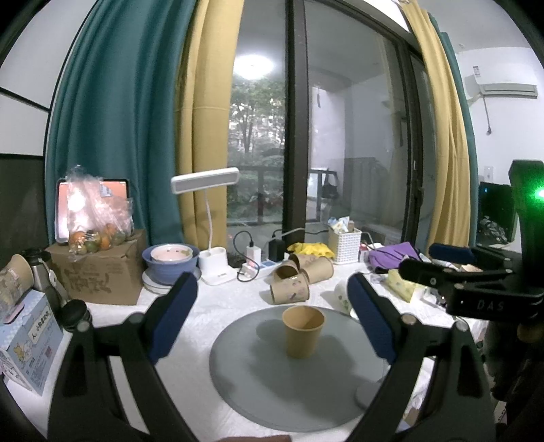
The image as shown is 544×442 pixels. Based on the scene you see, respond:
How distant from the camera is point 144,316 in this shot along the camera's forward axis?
72mm

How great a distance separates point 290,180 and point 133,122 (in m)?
0.582

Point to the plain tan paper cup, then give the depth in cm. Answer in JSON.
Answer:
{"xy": [303, 332], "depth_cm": 27.5}

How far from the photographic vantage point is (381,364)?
0.843 feet

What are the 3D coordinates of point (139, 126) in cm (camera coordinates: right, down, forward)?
(-39.2, -27.9, 48.8)

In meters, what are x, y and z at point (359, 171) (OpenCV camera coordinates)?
(0.435, -0.238, 0.938)

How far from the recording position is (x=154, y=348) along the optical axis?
63 millimetres

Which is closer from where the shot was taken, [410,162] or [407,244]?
[407,244]

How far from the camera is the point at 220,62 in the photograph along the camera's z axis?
1.466 feet

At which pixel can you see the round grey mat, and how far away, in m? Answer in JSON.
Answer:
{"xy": [245, 374], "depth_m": 0.260}

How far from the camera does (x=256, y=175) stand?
0.768m

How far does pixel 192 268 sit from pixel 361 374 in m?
0.465

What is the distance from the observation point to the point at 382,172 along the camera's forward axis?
1.014m

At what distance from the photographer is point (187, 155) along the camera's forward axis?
513mm

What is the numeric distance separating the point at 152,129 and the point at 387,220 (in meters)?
1.250

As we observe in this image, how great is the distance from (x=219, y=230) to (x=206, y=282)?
0.161m

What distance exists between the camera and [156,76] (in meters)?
0.425

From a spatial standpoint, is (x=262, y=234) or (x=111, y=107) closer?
(x=111, y=107)

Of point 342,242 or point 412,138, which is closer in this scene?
point 342,242
